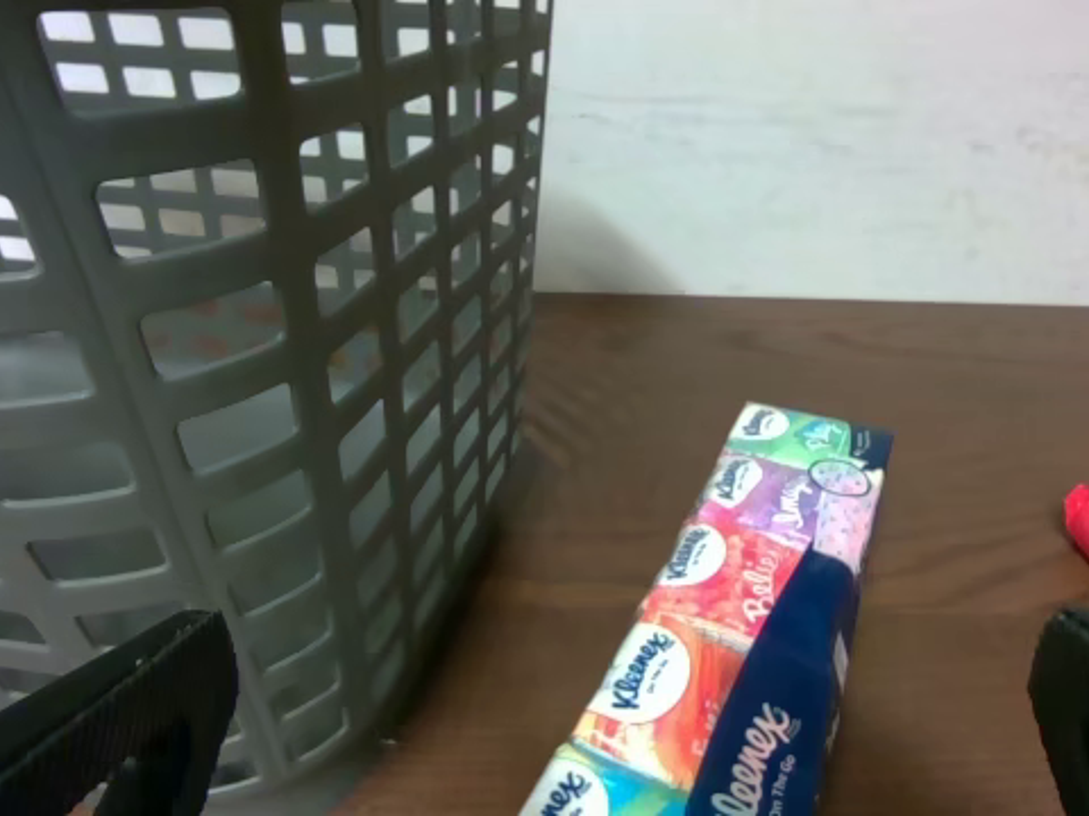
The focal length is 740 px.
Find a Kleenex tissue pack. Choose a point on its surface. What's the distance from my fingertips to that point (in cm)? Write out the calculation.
Where the fingertips would meet: pixel (636, 674), depth ≈ 9.5 cm
Kleenex tissue pack: pixel (706, 724), depth ≈ 21.4 cm
Forward = object depth − fingertip depth = 21.4 − 9.5 = 11.9 cm
Right of the fingertips ≈ 2.0 cm
Down from the fingertips ≈ 5.8 cm
Straight-line distance = √(forward² + right² + down²) = √(11.9² + 2.0² + 5.8²) = 13.4 cm
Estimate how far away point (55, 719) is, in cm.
6.4
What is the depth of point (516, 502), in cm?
38.9
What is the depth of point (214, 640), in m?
0.085
